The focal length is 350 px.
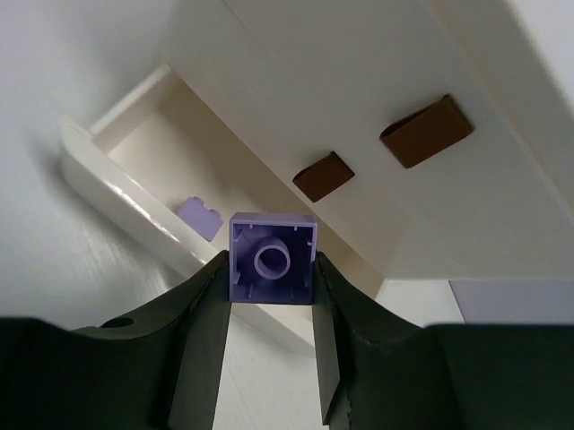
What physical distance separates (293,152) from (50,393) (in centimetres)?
19.8

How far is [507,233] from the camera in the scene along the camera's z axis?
0.18 meters

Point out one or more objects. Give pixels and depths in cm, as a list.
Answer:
- light purple lego (273,258): 13.9 cm

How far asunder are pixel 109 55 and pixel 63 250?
0.16 meters

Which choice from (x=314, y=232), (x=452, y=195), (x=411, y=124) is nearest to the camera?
(x=314, y=232)

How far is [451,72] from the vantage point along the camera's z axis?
13.5cm

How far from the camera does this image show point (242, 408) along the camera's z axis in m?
0.29

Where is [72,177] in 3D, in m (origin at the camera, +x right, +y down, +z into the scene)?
(-0.141, -0.028, 0.228)

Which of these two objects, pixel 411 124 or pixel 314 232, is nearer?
pixel 314 232

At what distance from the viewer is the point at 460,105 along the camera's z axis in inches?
5.63

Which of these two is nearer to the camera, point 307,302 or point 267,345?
point 307,302

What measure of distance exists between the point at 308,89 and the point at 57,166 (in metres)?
0.19

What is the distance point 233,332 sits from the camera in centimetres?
29.9

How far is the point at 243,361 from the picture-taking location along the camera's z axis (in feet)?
0.98

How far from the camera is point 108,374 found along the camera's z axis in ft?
0.16

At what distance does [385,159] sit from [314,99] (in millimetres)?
49

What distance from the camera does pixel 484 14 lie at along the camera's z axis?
0.376ft

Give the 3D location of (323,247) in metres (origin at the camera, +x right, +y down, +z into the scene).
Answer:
(0.036, 0.027, 0.352)
